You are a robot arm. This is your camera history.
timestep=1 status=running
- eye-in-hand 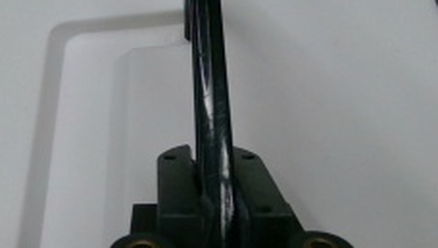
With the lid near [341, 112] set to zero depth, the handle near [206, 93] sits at -74 mm.
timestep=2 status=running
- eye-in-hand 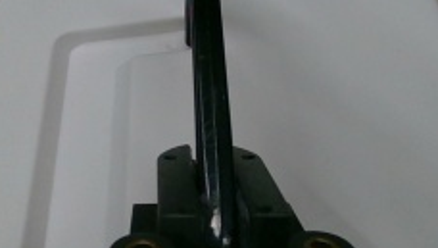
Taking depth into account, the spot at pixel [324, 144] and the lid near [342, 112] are 17 mm apart.
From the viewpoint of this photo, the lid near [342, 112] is 171 mm away.
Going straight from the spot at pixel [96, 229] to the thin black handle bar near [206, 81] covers 95 mm.
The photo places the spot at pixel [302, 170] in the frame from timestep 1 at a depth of 149 mm.
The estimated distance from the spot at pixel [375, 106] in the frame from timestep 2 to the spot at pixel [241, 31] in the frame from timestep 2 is 66 mm.
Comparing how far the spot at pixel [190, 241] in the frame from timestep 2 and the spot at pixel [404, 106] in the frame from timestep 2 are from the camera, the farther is the spot at pixel [404, 106] in the frame from timestep 2.
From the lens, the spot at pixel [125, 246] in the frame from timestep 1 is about 69 mm away.
